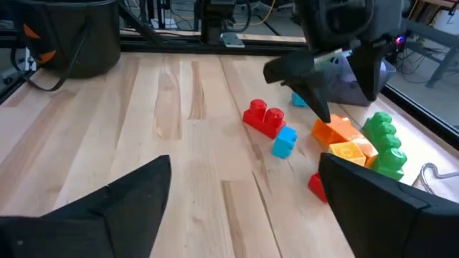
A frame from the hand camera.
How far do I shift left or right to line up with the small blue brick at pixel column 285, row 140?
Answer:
Probably 6.7 centimeters right.
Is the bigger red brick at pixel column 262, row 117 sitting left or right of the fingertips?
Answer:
I'd say right.
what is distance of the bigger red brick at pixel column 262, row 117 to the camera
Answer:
Roughly 37.2 centimeters.
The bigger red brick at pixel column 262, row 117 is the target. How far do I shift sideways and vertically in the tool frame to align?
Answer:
The gripper should go 4.3 centimeters right and 6.2 centimeters down.
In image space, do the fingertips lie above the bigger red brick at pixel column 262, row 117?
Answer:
No.
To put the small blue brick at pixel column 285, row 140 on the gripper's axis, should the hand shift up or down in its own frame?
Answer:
Move the gripper down.
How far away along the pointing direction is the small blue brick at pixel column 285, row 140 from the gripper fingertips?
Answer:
Looks like 19.4 centimeters.
